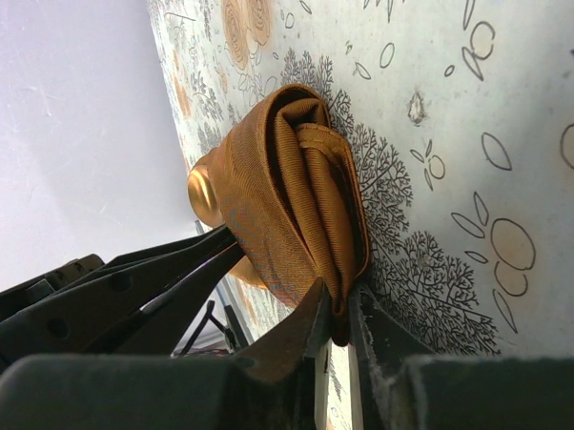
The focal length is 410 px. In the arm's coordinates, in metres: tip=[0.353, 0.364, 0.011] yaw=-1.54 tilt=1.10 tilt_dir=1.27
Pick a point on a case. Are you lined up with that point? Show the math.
Case: pixel (292, 191)
Going straight down, the gripper lands at: (355, 278)
Gap right in the image ≈ -0.005 m
Gap up in the image ≈ 0.039 m
Image right, in the arm's axes = (cos(yaw), sin(yaw)) = (cos(-1.54), sin(-1.54)) = (0.031, -1.000)
Image up, in the arm's axes = (-sin(yaw), cos(yaw)) = (1.000, 0.031)
Move = gap right * image right + gap up * image up = -0.005 * (0.031, -1.000) + 0.039 * (1.000, 0.031) = (0.039, 0.006) m
New position = tip + move = (0.353, 0.364) + (0.039, 0.006) = (0.392, 0.370) m
Length of the move = sqrt(0.039^2 + 0.006^2) = 0.039 m
Lined up (within 0.02 m)? 0.039 >= 0.02, so no
